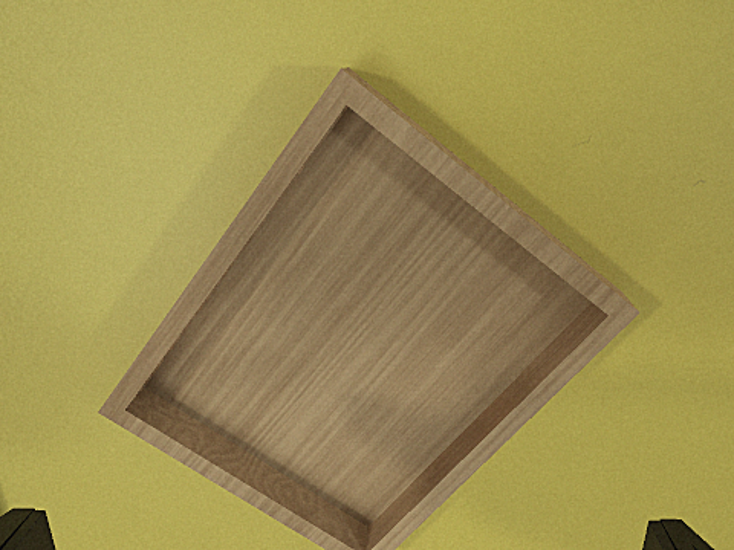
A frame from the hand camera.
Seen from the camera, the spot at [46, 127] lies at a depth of 6.1 inches.
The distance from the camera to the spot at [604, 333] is 5.7 inches.
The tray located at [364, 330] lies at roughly 6.5 inches from the camera.
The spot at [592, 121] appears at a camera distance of 5.6 inches.
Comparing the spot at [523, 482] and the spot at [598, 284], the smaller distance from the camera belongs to the spot at [598, 284].
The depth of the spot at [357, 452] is 7.1 inches.
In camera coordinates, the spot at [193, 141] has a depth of 6.0 inches.
